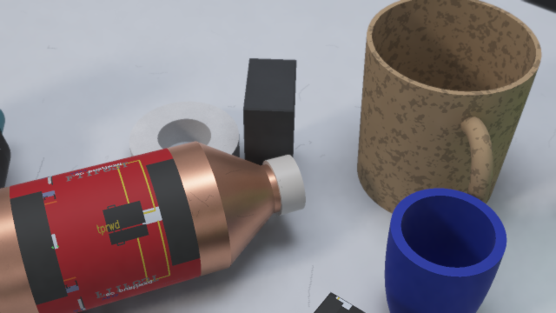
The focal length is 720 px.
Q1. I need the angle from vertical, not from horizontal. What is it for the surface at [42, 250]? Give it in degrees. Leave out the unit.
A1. 48

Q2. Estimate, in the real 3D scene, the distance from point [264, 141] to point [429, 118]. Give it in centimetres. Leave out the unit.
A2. 8.8

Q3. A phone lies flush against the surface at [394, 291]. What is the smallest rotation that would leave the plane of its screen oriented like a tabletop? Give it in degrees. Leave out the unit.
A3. 85

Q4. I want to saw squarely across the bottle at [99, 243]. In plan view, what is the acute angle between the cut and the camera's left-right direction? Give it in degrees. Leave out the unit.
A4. 69

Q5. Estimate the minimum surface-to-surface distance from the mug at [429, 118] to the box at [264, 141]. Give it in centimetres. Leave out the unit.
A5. 3.6

